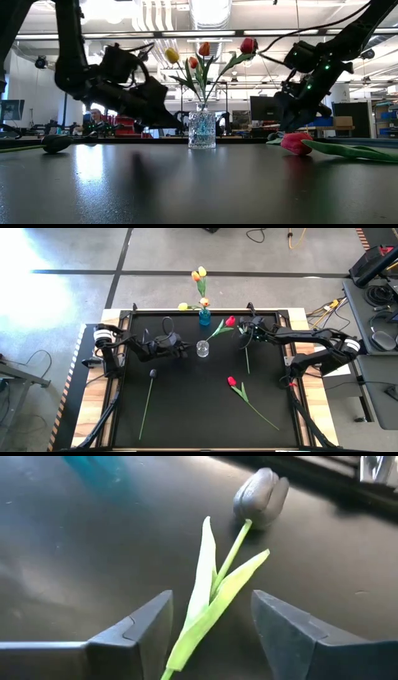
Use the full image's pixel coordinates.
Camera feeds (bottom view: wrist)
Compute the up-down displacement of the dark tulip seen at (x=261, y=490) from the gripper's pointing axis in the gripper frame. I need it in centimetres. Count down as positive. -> -6
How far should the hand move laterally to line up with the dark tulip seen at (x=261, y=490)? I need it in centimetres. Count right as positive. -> +3
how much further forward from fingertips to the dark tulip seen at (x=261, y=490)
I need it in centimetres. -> 5
